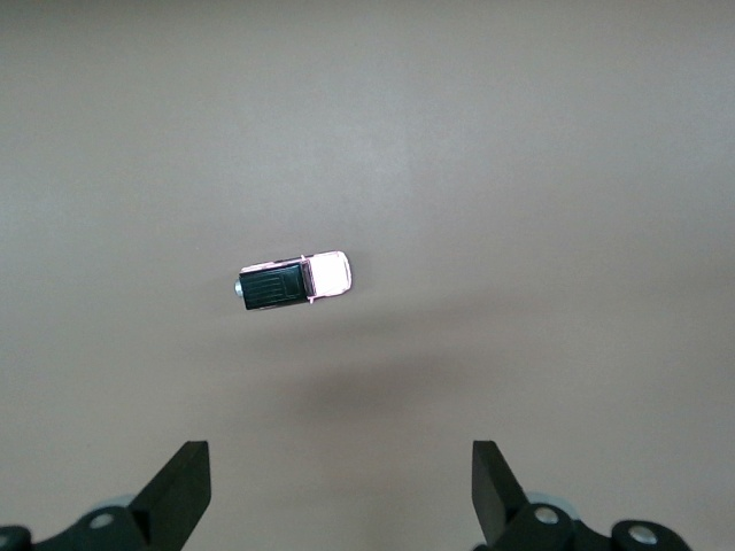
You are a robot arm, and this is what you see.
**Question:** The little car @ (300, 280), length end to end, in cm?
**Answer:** Estimated 13.4 centimeters.

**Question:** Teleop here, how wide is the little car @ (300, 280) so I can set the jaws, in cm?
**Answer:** Roughly 5.0 centimeters.

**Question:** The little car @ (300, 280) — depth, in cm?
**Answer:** That's 50.9 centimeters.

